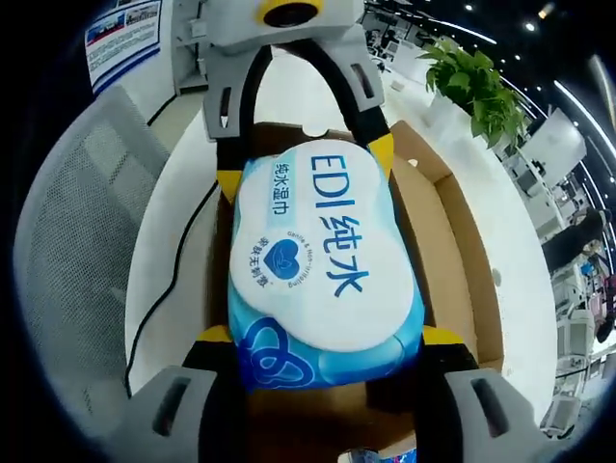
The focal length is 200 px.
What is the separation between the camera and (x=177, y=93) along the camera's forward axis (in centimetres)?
165.2

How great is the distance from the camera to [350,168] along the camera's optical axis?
0.322 ft

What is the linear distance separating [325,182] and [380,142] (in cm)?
6.3

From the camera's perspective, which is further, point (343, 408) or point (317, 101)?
point (317, 101)

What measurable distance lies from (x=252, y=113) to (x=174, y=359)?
0.760ft

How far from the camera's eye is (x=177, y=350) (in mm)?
149

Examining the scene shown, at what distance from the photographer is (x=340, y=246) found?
7.7 centimetres

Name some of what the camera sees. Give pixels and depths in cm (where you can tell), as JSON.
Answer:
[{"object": "pack", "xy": [323, 265], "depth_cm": 7.4}, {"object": "box", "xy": [453, 260]}, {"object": "cable", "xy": [173, 281]}, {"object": "chair", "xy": [82, 251]}, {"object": "leafy plant", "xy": [477, 82]}]

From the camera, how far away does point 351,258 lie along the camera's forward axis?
74 mm

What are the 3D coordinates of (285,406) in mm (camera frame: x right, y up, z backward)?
(-26, -168, -141)

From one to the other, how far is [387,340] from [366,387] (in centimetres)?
16.0

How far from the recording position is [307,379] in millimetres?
66

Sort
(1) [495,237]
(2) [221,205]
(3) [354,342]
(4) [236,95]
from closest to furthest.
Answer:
(3) [354,342] < (4) [236,95] < (2) [221,205] < (1) [495,237]

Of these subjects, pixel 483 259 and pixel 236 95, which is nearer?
pixel 236 95

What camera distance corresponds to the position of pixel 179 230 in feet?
0.69

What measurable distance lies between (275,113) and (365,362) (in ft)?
1.34

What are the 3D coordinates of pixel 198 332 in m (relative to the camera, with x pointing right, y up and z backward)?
(-0.113, -0.099, -0.164)

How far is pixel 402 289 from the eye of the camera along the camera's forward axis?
0.07 m
